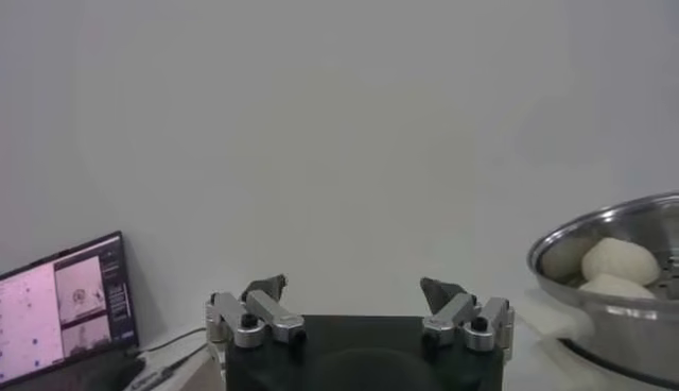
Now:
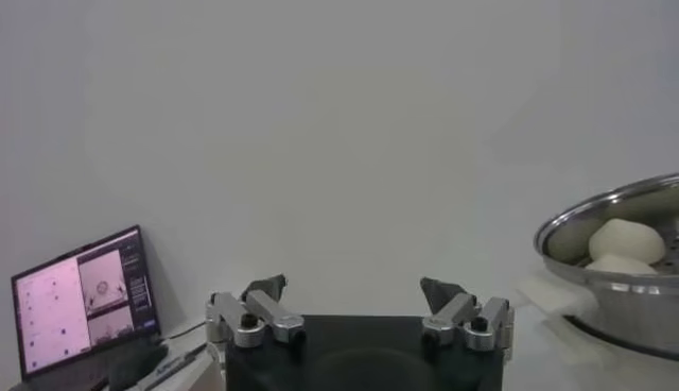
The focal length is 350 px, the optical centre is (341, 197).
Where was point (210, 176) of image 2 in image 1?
[197, 183]
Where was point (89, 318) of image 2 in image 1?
[63, 327]
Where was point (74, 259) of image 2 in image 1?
[50, 265]
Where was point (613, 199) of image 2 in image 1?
[607, 217]
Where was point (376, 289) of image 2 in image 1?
[364, 303]
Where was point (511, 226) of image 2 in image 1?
[503, 242]
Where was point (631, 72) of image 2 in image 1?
[623, 92]
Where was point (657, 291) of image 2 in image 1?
[654, 316]
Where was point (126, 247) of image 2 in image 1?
[107, 253]
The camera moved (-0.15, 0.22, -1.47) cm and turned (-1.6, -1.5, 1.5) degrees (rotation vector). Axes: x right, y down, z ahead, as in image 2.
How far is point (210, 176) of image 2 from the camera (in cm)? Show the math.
Same point in image 1: (197, 183)
Lens distortion: small
With the camera's turn undone = (197, 183) rotated by (1.6, 1.5, -1.5) degrees = (207, 177)
Shift in x = 207 - 210 = -3 px, too small to triangulate
Depth by eye: about 79.8 cm
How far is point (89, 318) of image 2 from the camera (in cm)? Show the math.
Same point in image 1: (63, 327)
Lens distortion: small
With the camera's turn undone = (63, 327) rotated by (1.6, 1.5, -1.5) degrees = (84, 320)
Shift in x = 84 - 89 = -5 px, too small to triangulate
Depth by eye: about 82.5 cm
